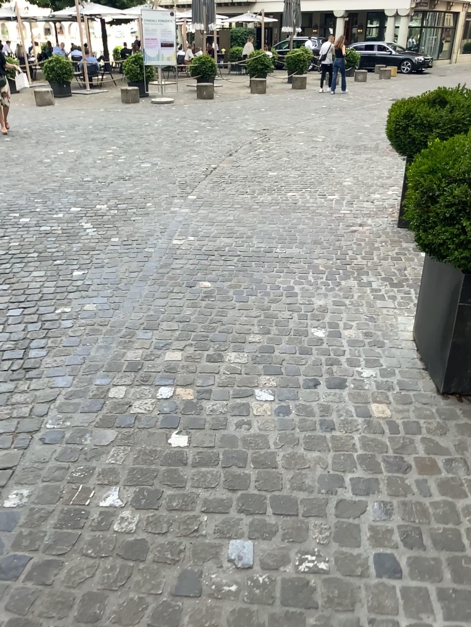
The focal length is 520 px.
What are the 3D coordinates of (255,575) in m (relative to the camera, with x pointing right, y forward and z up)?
(0.06, 1.55, -0.80)

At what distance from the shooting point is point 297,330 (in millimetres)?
2988

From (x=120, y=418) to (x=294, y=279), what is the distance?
5.96 ft

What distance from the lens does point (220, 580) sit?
5.06ft

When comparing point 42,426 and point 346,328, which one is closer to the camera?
point 42,426

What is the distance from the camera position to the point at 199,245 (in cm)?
436

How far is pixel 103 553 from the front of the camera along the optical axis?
1.64 meters

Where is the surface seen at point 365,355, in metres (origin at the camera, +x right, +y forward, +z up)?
(0.68, 2.72, -0.25)

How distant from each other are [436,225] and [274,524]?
1307 millimetres

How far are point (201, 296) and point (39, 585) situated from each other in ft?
6.96

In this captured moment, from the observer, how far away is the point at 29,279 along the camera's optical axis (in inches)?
149

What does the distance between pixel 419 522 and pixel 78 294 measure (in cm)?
257

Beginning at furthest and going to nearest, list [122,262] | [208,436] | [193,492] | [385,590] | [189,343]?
[122,262] → [189,343] → [208,436] → [193,492] → [385,590]

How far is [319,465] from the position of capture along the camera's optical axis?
1983mm

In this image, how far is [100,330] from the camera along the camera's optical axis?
9.92 feet

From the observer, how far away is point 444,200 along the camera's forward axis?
6.76 ft

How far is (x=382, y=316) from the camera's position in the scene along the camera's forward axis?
3.12 m

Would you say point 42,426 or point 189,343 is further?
point 189,343

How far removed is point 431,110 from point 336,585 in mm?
3886

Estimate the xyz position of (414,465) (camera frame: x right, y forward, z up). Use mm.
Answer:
(677, 1961, -598)

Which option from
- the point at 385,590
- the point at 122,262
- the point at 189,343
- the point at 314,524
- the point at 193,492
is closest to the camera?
the point at 385,590

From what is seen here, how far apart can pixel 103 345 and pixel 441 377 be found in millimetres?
1744

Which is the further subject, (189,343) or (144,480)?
(189,343)
